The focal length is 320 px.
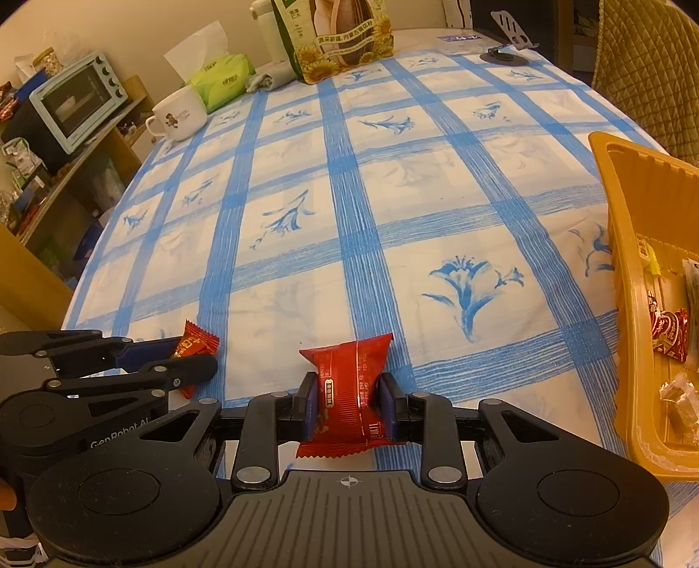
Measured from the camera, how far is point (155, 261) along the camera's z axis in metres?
0.30

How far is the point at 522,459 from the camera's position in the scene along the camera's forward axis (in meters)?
0.06

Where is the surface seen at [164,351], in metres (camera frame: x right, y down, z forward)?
(-0.122, 0.032, 0.193)

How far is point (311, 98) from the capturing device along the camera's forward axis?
0.43 m

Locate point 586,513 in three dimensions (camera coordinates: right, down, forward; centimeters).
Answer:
(4.3, 3.8, 3.8)

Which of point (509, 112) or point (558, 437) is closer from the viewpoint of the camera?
point (558, 437)

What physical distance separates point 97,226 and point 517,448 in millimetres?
1312

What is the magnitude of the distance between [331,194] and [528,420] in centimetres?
24.6

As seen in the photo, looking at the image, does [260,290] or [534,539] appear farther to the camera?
[260,290]

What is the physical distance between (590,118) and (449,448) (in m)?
0.42

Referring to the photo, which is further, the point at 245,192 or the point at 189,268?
the point at 245,192

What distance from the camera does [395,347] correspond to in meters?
0.18

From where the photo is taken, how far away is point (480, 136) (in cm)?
27.7

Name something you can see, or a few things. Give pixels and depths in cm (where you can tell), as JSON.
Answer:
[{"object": "larger red snack packet", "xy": [349, 366], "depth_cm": 13.9}, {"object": "candy", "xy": [197, 342], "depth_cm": 19.9}, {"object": "orange tray", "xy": [628, 306], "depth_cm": 9.7}, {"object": "toaster oven", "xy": [74, 104]}]

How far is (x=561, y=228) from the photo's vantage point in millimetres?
199

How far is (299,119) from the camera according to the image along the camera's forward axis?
38.8 centimetres

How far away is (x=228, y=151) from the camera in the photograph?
38.6cm

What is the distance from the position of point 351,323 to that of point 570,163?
25.2 cm
